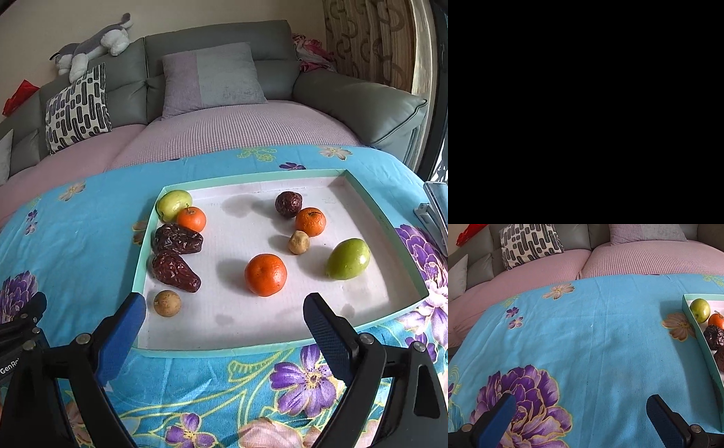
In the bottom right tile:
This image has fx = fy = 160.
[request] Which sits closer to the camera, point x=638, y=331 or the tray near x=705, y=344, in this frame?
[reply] tray near x=705, y=344
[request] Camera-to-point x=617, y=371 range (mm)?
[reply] 197
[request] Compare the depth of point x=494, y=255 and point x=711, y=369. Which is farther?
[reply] point x=494, y=255
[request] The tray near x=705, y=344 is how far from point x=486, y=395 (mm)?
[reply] 335
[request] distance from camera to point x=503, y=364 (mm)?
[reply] 252
